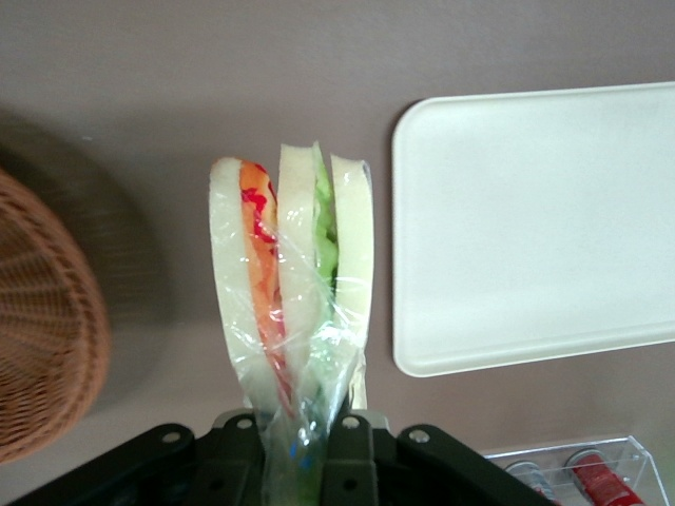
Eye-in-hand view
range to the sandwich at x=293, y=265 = 12 cm
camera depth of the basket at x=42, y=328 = 34 cm
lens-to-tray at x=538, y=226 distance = 37 cm
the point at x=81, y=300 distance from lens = 28 cm
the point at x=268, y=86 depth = 30 cm
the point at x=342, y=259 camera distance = 12 cm
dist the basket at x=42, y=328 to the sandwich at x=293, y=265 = 33 cm
